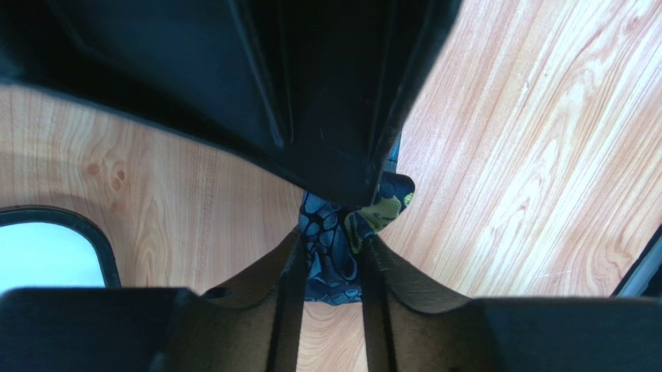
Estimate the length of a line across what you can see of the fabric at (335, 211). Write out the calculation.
Actual span: about 3.5 cm
Edges: (303, 195), (377, 232)
Span in the image = sqrt((377 - 303)^2 + (232 - 195)^2) = 83 px
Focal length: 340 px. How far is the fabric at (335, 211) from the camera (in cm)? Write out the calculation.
Depth = focal length * actual span / span in the image = 340 * 3.5 / 83 = 14.3 cm
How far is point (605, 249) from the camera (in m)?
0.182
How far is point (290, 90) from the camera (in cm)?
6.5
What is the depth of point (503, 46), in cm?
13.7
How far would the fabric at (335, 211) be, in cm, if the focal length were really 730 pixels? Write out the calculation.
Depth = focal length * actual span / span in the image = 730 * 3.5 / 83 = 30.8 cm
